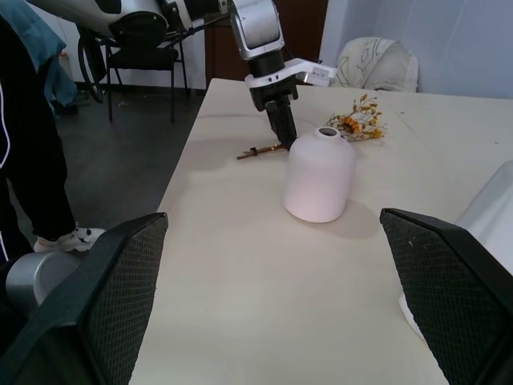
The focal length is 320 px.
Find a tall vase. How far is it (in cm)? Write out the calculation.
Location: (321, 158)
Edges: (313, 221), (326, 127)
Size in the image = √((326 - 313)² + (221 - 127)²) = 95 px
True size ≈ 10.0 cm
Distance = focal length × true size / size in the image = 320 × 10.0 / 95 = 33.7 cm
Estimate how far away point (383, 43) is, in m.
1.17
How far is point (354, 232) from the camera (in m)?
0.35
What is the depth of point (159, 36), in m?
0.35
